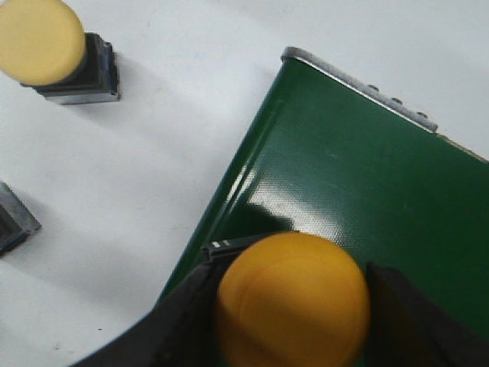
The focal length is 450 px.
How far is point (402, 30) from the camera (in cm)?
28.7
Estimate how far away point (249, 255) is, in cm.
11.0
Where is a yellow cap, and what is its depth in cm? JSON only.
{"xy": [41, 31], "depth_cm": 18.7}
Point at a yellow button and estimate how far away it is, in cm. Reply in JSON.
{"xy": [293, 311], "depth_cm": 10.5}
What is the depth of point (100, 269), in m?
0.263
